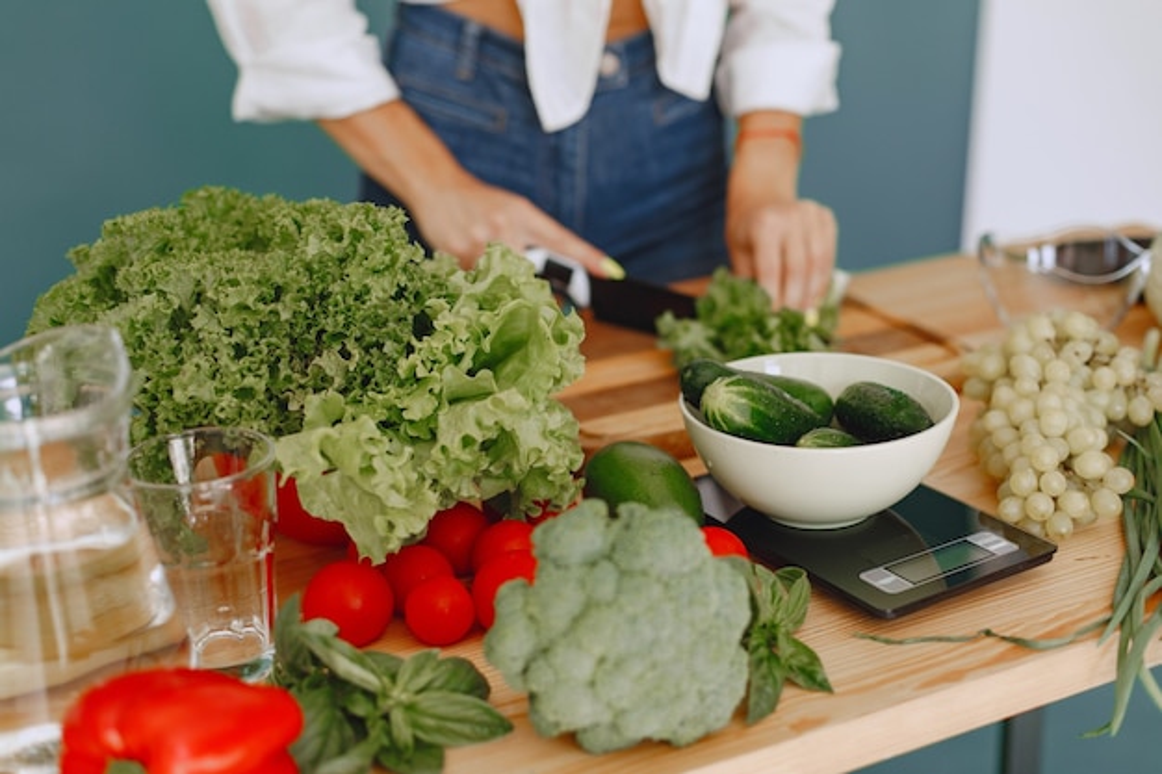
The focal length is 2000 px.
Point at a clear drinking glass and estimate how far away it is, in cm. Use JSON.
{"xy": [216, 539], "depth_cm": 107.2}
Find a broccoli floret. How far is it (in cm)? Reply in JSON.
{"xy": [624, 630], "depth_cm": 98.1}
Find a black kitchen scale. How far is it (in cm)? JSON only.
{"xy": [888, 550], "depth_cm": 118.1}
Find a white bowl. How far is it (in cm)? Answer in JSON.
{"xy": [826, 468], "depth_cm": 115.6}
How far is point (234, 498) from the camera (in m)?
1.069
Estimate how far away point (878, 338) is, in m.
1.630
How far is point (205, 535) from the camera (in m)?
1.071
